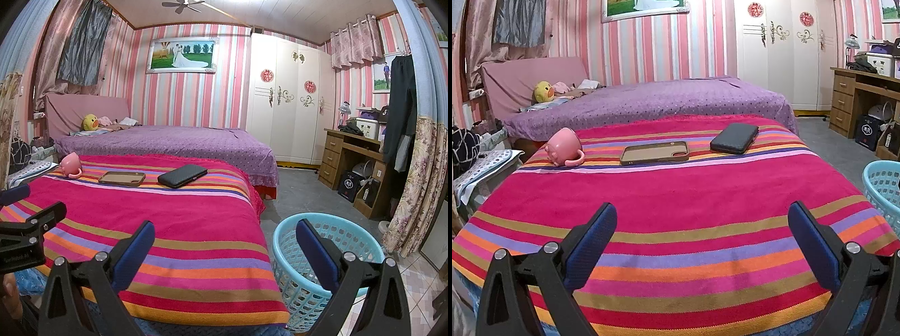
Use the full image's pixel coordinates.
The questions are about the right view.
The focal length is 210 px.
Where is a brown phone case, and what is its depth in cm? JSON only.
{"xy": [654, 153], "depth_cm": 45.8}
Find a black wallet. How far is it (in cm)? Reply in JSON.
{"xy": [735, 138], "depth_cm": 48.0}
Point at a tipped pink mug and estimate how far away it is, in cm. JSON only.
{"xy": [564, 146], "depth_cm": 39.3}
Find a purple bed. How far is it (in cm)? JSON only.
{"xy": [650, 103], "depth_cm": 121.5}
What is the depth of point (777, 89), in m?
2.549
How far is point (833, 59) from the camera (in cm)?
240.6
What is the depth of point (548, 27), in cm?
163.2
